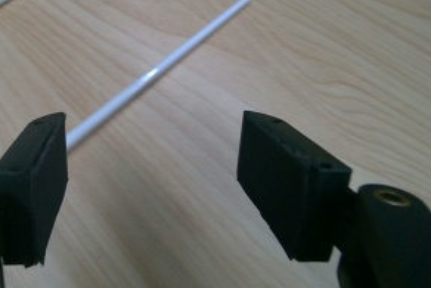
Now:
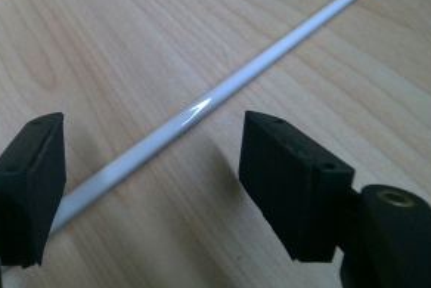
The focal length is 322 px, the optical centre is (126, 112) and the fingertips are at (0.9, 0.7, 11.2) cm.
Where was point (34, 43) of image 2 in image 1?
out of view
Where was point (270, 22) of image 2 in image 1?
[137, 64]
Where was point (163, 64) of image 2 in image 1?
[47, 105]
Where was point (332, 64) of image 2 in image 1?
[184, 94]
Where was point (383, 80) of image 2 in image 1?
[223, 103]
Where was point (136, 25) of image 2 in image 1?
[28, 76]
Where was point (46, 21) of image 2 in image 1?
out of view
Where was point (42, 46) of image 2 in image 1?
out of view
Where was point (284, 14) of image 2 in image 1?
[148, 56]
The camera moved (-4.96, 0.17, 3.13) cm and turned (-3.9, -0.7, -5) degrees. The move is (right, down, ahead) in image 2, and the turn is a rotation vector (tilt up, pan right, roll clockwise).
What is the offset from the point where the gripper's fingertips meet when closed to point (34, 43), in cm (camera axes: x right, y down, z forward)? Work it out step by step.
In image 1: out of view, so can't triangulate
Depth by eye ≈ 12.7 cm
Right of the camera = (x − centre x) × depth / focal length = (34 − 126) × 12.7 / 322 = -3.6 cm
Down from the camera = (y − centre y) × depth / focal length = (43 − 112) × 12.7 / 322 = -2.7 cm
From the fingertips = (right, down, depth) − fingertips = (-3.6, -2.7, 12.7) − (0.9, 0.7, 11.2) = (-4.5, -3.4, 1.5) cm
Between the fingers? no
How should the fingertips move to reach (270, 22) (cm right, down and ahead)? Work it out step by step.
In image 1: (137, 64)
Lens distortion: small
With the camera's turn undone = (137, 64) rotated by (3.9, 0.7, 5) degrees = (146, 43)
Shift in x = 146 − 270 = -124 px
Pixels from centre = 146 − 126 = 20 px
Depth = (focal length × move right − pixels from centre × move ahead) / shift = (322 × (-4.96) − 20 × 3.13) / (-124) = (-1597.12 − 62.6) / (-124) = -1659.72 / (-124) = 13.4 cm
Right of the camera = (x − centre x) × depth / focal length = (270 − 126) × 13.4 / 322 = 6.0 cm
Down from the camera = (y − centre y) × depth / focal length = (22 − 112) × 13.4 / 322 = -3.7 cm
From the fingertips = (right, down, depth) − fingertips = (6.0, -3.7, 13.4) − (0.9, 0.7, 11.2) = (5.1, -4.4, 2.2) cm
Between the fingers? no
